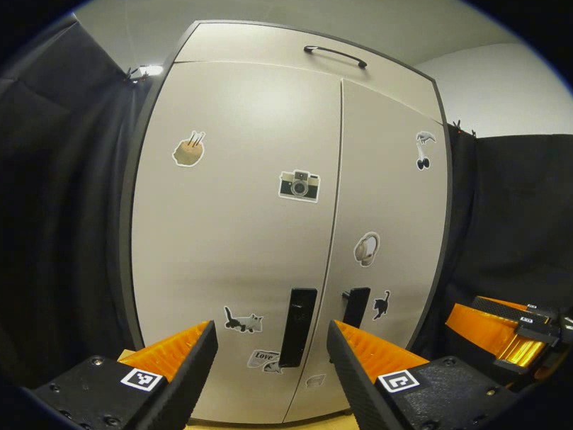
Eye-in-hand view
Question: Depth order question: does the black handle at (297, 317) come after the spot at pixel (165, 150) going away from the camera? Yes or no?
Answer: Yes

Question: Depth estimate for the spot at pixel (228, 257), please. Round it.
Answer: It's about 30 centimeters away.

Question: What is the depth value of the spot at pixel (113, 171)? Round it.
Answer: Somewhere near 61 centimeters.

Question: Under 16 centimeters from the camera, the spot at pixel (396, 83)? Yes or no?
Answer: No

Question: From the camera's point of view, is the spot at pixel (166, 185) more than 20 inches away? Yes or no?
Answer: No

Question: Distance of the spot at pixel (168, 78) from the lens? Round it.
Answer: The spot at pixel (168, 78) sits about 25 centimeters away.

